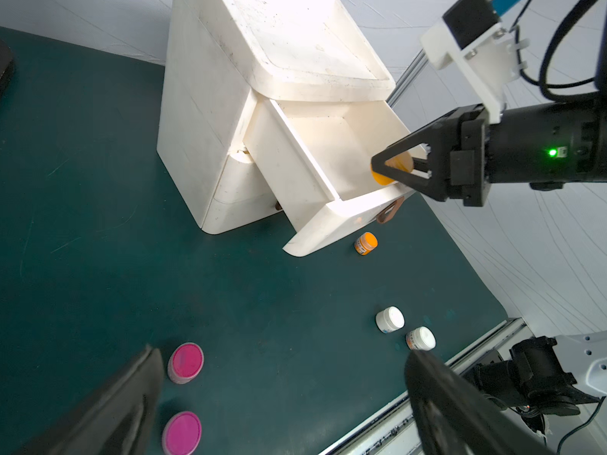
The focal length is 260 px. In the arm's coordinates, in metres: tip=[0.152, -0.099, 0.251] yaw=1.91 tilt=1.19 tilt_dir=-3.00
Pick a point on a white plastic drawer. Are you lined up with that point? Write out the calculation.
White plastic drawer: pixel (294, 139)
Going straight down, the gripper lands at: (187, 410)
Gap right in the image ≈ 0.022 m
Gap up in the image ≈ 0.175 m
Image right, in the arm's axes = (cos(yaw), sin(yaw)) = (cos(1.91), sin(1.91)) = (-0.333, 0.943)
Image up, in the arm's axes = (-sin(yaw), cos(yaw)) = (-0.943, -0.333)
Move = gap right · image right + gap up · image up = 0.022 · (-0.333, 0.943) + 0.175 · (-0.943, -0.333) = (-0.172, -0.038) m
Goal = tip + move = (0.152, -0.099) + (-0.172, -0.038) = (-0.020, -0.137) m
Length of the move = √((-0.172)² + (-0.038)²) = 0.176 m
Lined up (within 0.02 m)? 0.176 ≥ 0.02, so no
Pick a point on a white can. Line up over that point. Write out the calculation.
White can: pixel (419, 339)
Going straight down, the gripper lands at: (187, 410)
Gap right in the image ≈ 0.353 m
Gap up in the image ≈ 0.098 m
Image right, in the arm's axes = (cos(yaw), sin(yaw)) = (cos(1.91), sin(1.91)) = (-0.333, 0.943)
Image up, in the arm's axes = (-sin(yaw), cos(yaw)) = (-0.943, -0.333)
Move = gap right · image right + gap up · image up = 0.353 · (-0.333, 0.943) + 0.098 · (-0.943, -0.333) = (-0.210, 0.300) m
Goal = tip + move = (0.152, -0.099) + (-0.210, 0.300) = (-0.058, 0.201) m
Length of the move = √((-0.210)² + 0.300²) = 0.366 m
Lined up to begin with (within 0.02 m)? 0.366 ≥ 0.02, so no
